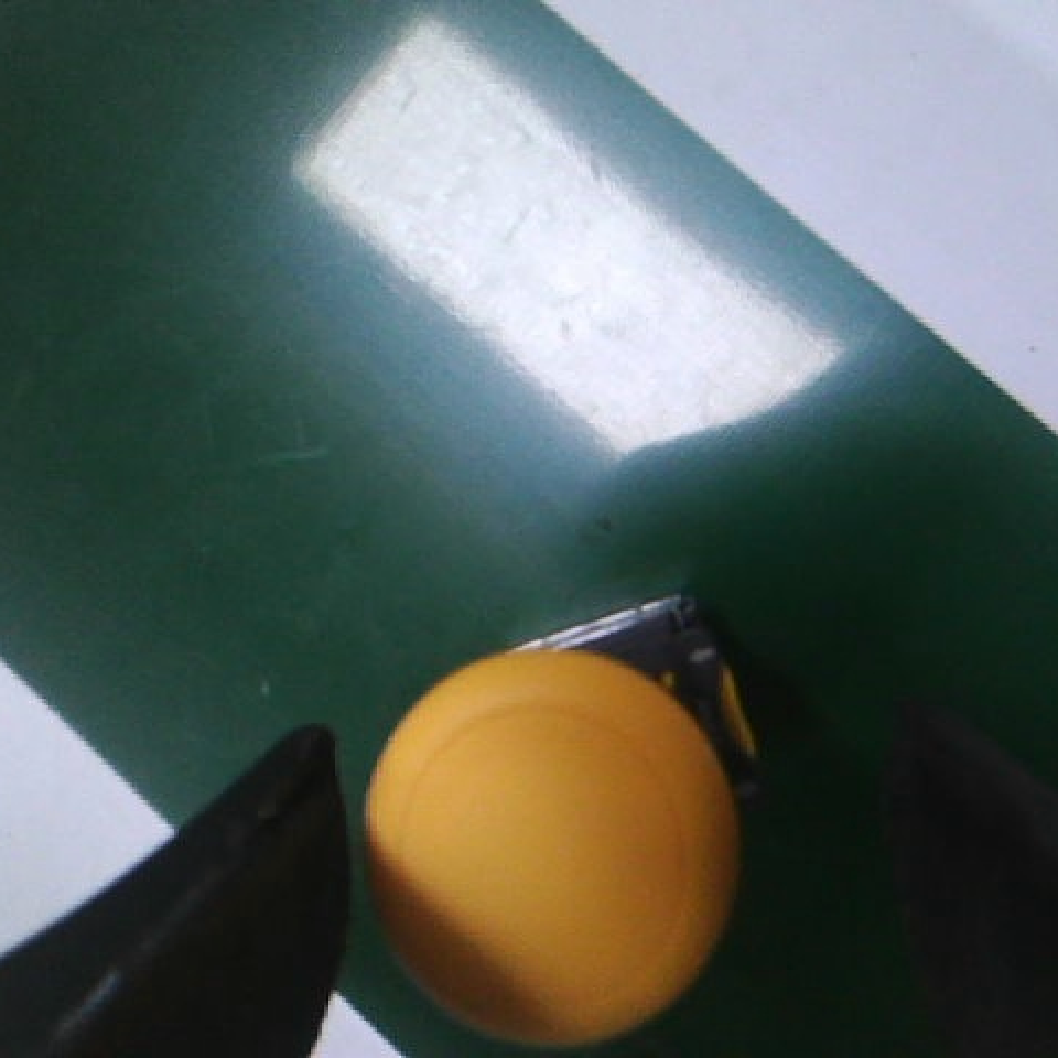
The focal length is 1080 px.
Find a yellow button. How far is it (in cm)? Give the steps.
Position in the image: (554, 816)
Edge pixels: (369, 847), (737, 847)
Apparent size = 737 - 369 = 368 px
Real size ~ 3.5 cm
Distance from the camera = focal length * real size / apparent size = 1080 * 3.5 / 368 = 10.3 cm
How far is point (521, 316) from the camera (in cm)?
16.9
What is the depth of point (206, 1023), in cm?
8.1
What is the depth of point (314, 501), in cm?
17.4
